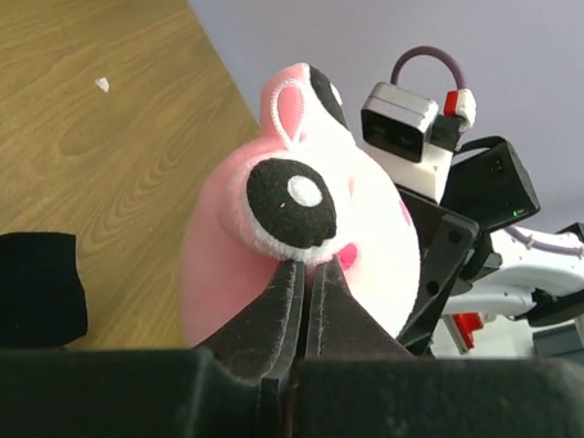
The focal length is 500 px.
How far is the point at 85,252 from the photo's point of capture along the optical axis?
1.355 feet

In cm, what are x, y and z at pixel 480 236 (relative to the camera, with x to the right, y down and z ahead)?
(15.9, 1.5, 41.1)

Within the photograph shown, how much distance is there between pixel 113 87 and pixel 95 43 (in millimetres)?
47

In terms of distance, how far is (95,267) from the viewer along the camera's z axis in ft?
1.368

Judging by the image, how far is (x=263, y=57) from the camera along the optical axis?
0.761 metres

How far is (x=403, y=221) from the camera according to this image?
161mm

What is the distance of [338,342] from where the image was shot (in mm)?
82

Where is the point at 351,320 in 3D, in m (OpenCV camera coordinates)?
(0.011, 0.018, 0.091)

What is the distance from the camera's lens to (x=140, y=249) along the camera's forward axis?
467 mm

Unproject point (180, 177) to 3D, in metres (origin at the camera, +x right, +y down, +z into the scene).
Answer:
(-0.120, -0.045, 0.556)

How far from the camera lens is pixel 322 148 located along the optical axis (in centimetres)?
16.1

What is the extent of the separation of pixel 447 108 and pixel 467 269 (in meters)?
0.188

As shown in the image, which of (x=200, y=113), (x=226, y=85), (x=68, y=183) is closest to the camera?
(x=68, y=183)

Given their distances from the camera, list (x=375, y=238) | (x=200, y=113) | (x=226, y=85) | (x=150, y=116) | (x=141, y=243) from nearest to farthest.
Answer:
(x=375, y=238) < (x=141, y=243) < (x=150, y=116) < (x=200, y=113) < (x=226, y=85)

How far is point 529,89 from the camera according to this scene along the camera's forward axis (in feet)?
2.321

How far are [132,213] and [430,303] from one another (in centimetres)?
29.1

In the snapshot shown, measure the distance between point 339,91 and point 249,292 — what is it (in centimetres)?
67.1

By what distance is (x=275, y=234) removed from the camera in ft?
0.432

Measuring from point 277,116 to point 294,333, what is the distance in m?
0.094

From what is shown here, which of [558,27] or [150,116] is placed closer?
[150,116]

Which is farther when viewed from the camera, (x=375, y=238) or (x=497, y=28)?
(x=497, y=28)

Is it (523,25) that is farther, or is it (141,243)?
(523,25)

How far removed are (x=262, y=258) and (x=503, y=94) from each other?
0.695 m
